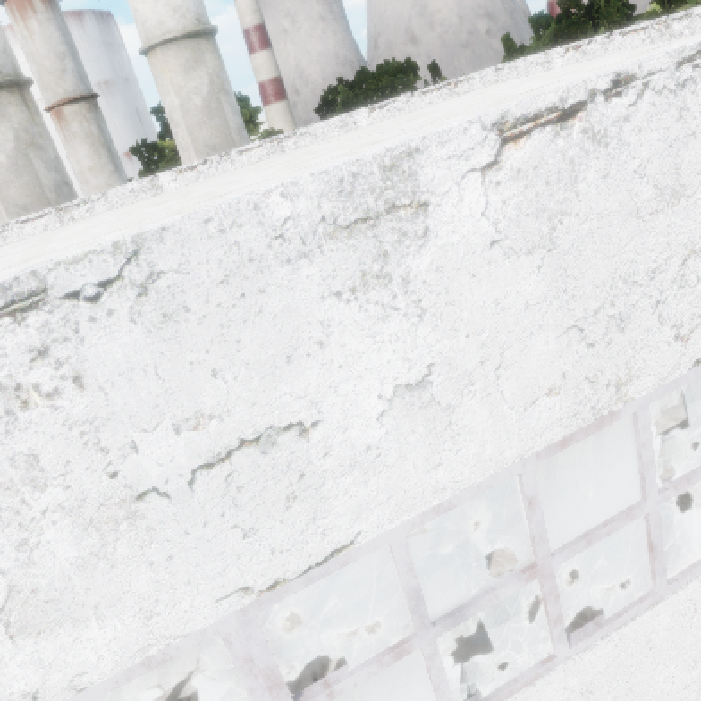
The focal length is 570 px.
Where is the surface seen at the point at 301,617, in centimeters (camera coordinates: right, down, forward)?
(-94, 487, 1069)

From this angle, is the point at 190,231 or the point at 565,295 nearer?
the point at 190,231

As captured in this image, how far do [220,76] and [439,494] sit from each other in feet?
66.5

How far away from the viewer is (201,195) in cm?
1385

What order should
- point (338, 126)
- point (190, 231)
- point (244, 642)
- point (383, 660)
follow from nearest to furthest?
1. point (190, 231)
2. point (244, 642)
3. point (383, 660)
4. point (338, 126)

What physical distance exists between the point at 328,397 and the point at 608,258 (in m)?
2.62

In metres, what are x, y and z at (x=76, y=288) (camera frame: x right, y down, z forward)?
(-1.61, -0.37, 3.23)

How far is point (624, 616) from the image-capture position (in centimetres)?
626

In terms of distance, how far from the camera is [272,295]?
374 centimetres

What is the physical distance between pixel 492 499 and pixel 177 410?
972cm

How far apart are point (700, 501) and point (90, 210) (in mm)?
19020

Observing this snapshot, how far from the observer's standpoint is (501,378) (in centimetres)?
470

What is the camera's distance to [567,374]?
4.98 m

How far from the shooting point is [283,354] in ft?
12.7

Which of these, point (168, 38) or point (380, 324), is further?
point (168, 38)

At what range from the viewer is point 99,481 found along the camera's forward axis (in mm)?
3599

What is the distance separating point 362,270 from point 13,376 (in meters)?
2.28

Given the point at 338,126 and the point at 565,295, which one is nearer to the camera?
the point at 565,295

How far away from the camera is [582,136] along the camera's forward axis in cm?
439

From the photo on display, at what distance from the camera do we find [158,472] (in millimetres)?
3744

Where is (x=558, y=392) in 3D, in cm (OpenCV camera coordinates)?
(174, 34, 500)

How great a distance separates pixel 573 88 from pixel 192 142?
755 inches

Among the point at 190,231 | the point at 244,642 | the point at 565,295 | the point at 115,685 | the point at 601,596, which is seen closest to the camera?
the point at 190,231
